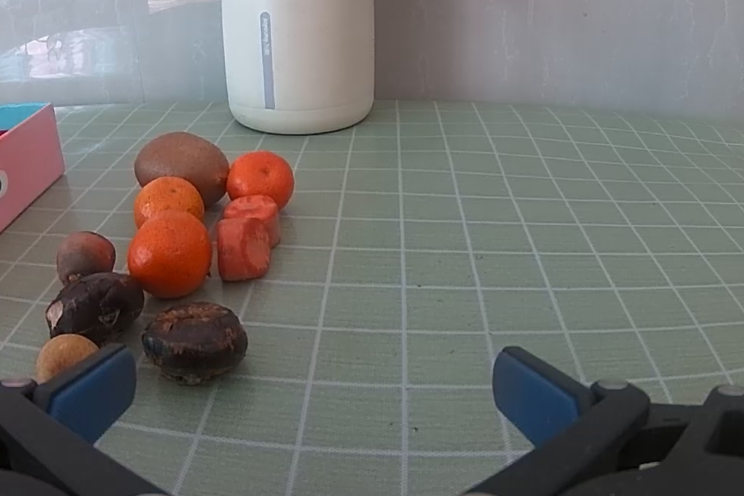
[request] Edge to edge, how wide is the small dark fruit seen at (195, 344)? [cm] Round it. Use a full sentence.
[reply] To grasp the small dark fruit seen at (195, 344), the gripper must open about 4 cm.
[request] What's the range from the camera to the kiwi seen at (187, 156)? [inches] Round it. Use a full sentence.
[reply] The kiwi seen at (187, 156) sits 12 in from the camera.
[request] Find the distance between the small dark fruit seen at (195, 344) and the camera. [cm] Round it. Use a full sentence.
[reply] The camera is separated from the small dark fruit seen at (195, 344) by 19 cm.
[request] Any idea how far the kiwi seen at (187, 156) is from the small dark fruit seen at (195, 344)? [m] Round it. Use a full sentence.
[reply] The direct distance between the kiwi seen at (187, 156) and the small dark fruit seen at (195, 344) works out to 0.15 m.
